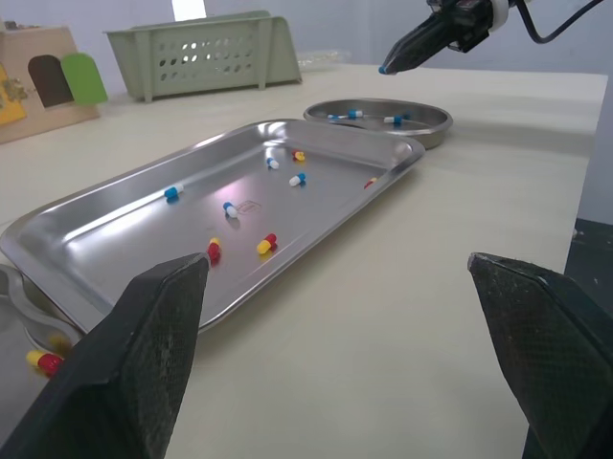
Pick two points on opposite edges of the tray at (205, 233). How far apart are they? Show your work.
True size ≈ 29.0 cm
Opposite edges: (50, 297), (421, 145)
Size in pixels = √((421 − 50)² + (297 − 145)²) = 401 px
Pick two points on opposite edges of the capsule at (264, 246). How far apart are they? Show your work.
True size ≈ 1.7 cm
Opposite edges: (258, 253), (275, 236)
Size in pixels = √((275 − 258)² + (253 − 236)²) = 24 px
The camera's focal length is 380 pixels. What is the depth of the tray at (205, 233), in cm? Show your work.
Depth = focal length × true size ÷ size in pixels = 380 × 29.0 ÷ 401 = 27.5 cm
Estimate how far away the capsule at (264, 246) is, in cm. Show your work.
Depth = focal length × true size ÷ size in pixels = 380 × 1.7 ÷ 24 = 26.9 cm
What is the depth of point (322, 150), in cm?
40.5
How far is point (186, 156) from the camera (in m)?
0.36
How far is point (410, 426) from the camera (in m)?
0.15
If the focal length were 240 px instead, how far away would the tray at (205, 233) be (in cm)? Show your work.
Depth = focal length × true size ÷ size in pixels = 240 × 29.0 ÷ 401 = 17.4 cm
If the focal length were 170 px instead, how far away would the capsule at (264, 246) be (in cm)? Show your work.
Depth = focal length × true size ÷ size in pixels = 170 × 1.7 ÷ 24 = 12.0 cm
